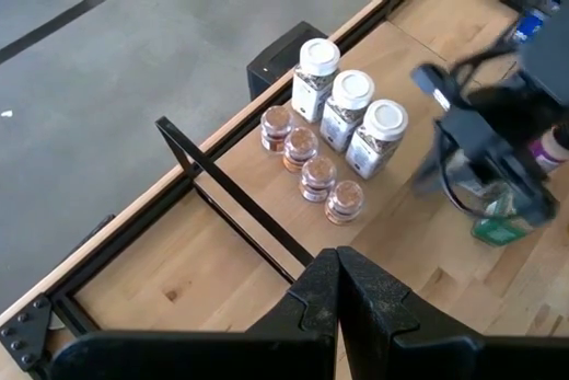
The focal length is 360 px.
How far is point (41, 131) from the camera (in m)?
1.489
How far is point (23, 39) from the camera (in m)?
1.682
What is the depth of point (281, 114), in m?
0.431
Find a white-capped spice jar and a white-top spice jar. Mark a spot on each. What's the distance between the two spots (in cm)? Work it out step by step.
White-capped spice jar: pixel (379, 135), depth ≈ 37.0 cm
White-top spice jar: pixel (315, 70), depth ≈ 39.9 cm
Difference in the image plane ≈ 10.2 cm
Depth difference = 39.9 - 37.0 = 2.9 cm
Straight-line distance = √(difference in the image plane² + depth difference²) = √(10.2² + 2.9²) = 10.6 cm
